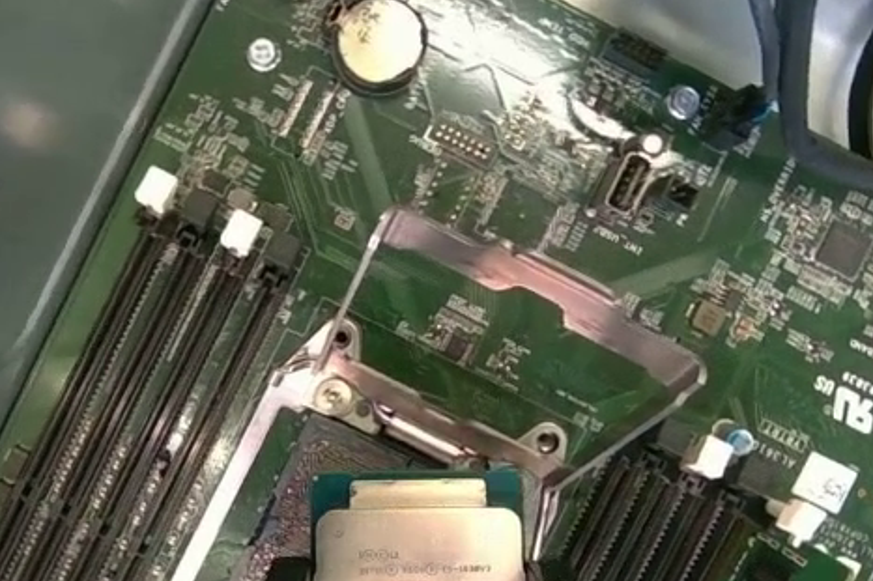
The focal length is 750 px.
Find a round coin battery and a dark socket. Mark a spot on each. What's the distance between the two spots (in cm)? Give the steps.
Round coin battery: at (376, 40), depth ≈ 17.0 cm
Dark socket: at (348, 460), depth ≈ 17.5 cm
Offset across the image ≈ 9.8 cm
Depth offset = 17.5 - 17.0 = 0.5 cm
Total distance = √(offset across the image² + depth offset²) = √(9.8² + 0.5²) = 9.8 cm
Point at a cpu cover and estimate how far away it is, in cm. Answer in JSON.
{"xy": [558, 290], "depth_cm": 17.8}
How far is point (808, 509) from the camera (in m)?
0.16
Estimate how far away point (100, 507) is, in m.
0.18
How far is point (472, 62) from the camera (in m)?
0.18
